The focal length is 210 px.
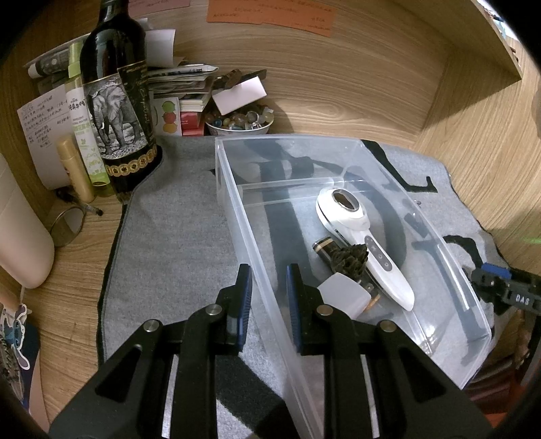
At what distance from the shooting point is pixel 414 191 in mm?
278

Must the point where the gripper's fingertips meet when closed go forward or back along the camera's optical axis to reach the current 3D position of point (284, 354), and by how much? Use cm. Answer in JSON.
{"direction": "back", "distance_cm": 5.1}

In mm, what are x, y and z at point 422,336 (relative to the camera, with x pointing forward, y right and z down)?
(129, 146, 113)

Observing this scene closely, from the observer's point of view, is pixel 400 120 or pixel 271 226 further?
pixel 400 120

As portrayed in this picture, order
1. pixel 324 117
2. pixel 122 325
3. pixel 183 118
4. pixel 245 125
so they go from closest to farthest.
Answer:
pixel 122 325 → pixel 183 118 → pixel 245 125 → pixel 324 117

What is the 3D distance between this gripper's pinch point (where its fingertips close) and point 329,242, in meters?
0.08

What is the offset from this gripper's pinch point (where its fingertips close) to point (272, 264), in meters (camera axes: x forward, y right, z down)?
(0.048, 0.005, 0.007)

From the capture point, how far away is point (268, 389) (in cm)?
11.2

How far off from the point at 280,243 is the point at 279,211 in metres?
0.04

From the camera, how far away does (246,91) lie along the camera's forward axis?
0.810 feet

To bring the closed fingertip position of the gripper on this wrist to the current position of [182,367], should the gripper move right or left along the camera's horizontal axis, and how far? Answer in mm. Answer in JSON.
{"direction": "left", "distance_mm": 25}

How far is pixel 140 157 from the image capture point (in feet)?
0.59

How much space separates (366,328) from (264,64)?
31.1cm

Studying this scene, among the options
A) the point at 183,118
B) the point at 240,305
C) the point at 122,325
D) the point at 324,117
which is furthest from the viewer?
the point at 324,117

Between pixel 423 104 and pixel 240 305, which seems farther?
pixel 423 104

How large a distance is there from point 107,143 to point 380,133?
0.46 metres

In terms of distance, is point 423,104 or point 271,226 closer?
point 271,226

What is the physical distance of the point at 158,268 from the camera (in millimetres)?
161

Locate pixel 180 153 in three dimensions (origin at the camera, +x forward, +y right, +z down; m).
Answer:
(0.241, -0.112, -0.082)

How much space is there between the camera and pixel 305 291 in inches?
3.48

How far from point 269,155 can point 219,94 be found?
0.13m

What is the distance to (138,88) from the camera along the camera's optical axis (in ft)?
0.45

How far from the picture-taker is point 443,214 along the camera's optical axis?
245mm

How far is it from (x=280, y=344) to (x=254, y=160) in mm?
163

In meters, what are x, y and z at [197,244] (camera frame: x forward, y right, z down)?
(0.182, -0.064, 0.025)

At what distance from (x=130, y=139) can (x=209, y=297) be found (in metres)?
0.17

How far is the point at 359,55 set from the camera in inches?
9.46
